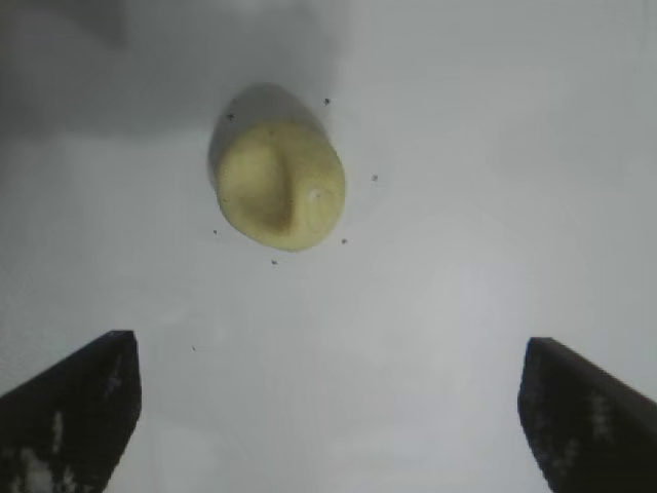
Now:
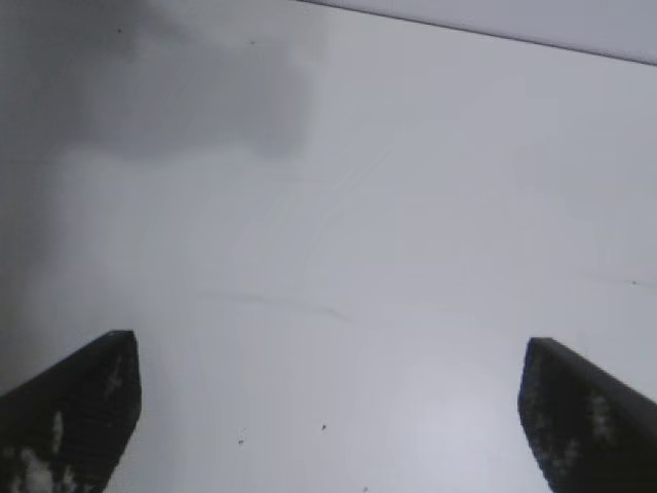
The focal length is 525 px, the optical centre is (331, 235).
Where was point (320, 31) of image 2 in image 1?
out of view
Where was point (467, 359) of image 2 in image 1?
[509, 28]
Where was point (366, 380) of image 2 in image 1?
[388, 51]
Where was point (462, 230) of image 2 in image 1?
out of view
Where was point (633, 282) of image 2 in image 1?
out of view
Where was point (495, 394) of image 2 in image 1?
[538, 72]
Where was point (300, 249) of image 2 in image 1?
out of view
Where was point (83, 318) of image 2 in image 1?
out of view
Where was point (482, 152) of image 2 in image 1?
out of view
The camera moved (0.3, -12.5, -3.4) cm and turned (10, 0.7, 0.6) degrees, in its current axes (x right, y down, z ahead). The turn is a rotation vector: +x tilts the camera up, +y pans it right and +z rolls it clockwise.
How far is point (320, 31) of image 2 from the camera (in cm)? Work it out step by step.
In image 1: out of view, so can't triangulate
Estimated depth ≈ 29.8 cm
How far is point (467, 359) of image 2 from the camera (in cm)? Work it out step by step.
In image 1: (509, 28)
Lens distortion: small
Without the rotation = (509, 28) rotated by (-10, -0.7, -0.6) degrees = (491, 127)
Shift in y = 127 - 359 = -232 px
Pixels from centre = 127 - 235 = -108 px
Depth = (focal length × move down - pixels from centre × move ahead) / shift = (525 × (-12.5) - (-108) × (-3.4)) / (-232) = (-6562.5 - 367.2) / (-232) = -6929.7 / (-232) = 29.9 cm
